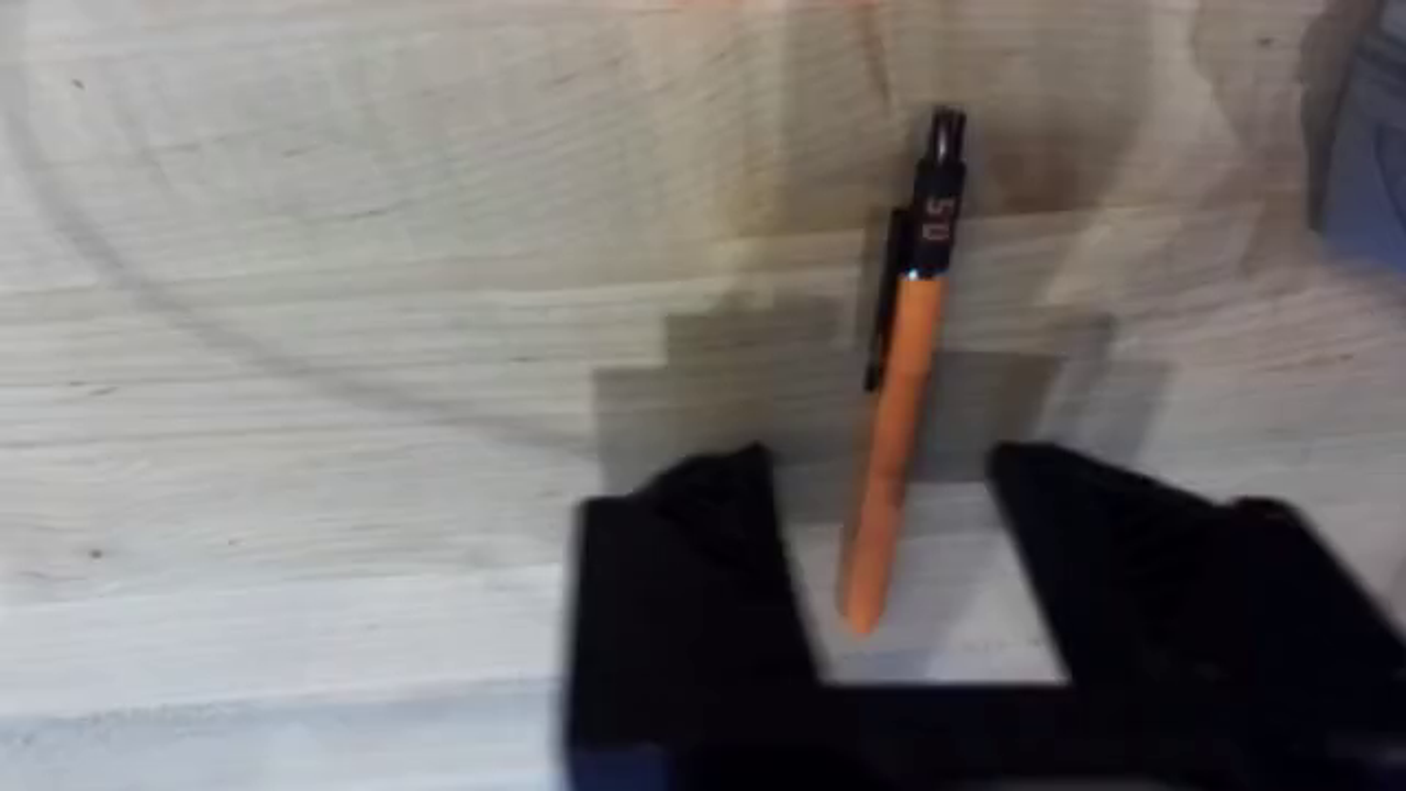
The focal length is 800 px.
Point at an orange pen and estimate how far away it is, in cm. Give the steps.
Position in the image: (919, 223)
Edge pixels: (870, 364), (928, 374)
Apparent size = √((928 - 870)² + (374 - 364)²) = 59 px
True size ≈ 1.3 cm
Distance from the camera = focal length · true size / apparent size = 800 · 1.3 / 59 = 17.6 cm
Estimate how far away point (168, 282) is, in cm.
17.6
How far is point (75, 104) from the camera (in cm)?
15.6
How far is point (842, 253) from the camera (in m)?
0.18
